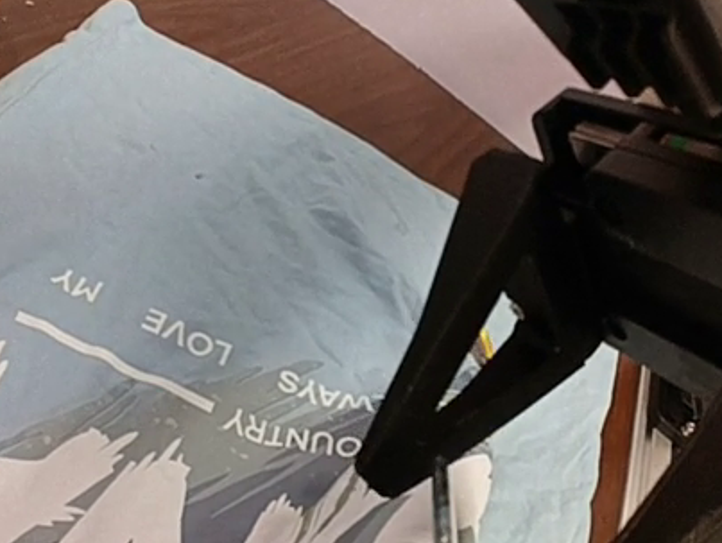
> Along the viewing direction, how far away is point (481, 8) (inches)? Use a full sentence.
In this image, the depth of point (481, 8) is roughly 23.9 inches.
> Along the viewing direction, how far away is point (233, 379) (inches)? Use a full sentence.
As far as I can tell, point (233, 379) is 10.6 inches from the camera.
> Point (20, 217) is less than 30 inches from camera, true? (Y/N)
Y
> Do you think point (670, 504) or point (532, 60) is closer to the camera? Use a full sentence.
Depth-wise, of point (670, 504) and point (532, 60), the nearer is point (670, 504).
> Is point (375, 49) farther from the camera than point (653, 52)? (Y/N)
Y
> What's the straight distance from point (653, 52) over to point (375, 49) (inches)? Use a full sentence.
Between point (653, 52) and point (375, 49), the distance is 21.7 inches.
